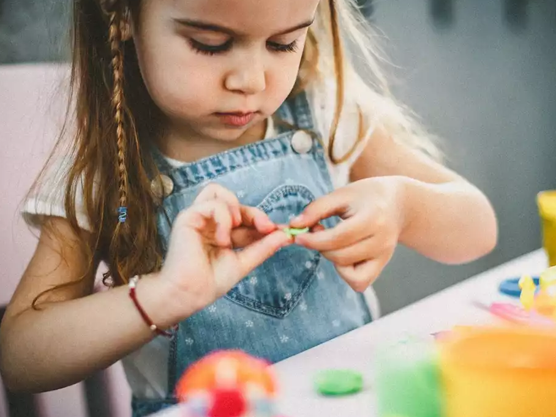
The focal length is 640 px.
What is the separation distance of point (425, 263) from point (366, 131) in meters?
0.37

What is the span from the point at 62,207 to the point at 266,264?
22 cm

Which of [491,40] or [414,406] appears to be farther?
[491,40]

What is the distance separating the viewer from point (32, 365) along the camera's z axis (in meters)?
0.52

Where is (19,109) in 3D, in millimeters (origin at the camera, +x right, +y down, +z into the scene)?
(-229, -87, 555)

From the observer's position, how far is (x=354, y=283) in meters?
0.57

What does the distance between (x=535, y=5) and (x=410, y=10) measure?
331mm

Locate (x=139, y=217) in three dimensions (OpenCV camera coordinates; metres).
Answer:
(-0.13, 0.01, 0.61)

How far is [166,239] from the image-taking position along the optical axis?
62 cm

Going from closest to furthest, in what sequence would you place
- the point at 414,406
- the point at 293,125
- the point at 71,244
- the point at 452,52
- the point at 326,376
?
the point at 414,406 < the point at 326,376 < the point at 71,244 < the point at 293,125 < the point at 452,52

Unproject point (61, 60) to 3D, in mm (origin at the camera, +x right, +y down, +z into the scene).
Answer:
(-199, -136, 576)

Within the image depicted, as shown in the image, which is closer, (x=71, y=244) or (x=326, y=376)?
(x=326, y=376)

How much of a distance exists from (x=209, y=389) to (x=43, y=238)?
1.06 ft

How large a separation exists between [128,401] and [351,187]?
1.09ft

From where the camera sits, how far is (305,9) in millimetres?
533

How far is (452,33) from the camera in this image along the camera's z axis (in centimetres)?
103

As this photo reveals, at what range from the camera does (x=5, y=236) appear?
555 millimetres

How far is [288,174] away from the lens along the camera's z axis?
2.31ft

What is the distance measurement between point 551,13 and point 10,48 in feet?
3.31

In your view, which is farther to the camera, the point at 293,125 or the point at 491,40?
the point at 491,40

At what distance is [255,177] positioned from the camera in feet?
2.22

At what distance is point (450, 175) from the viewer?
78 centimetres

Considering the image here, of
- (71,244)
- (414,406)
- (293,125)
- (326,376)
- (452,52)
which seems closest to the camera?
(414,406)
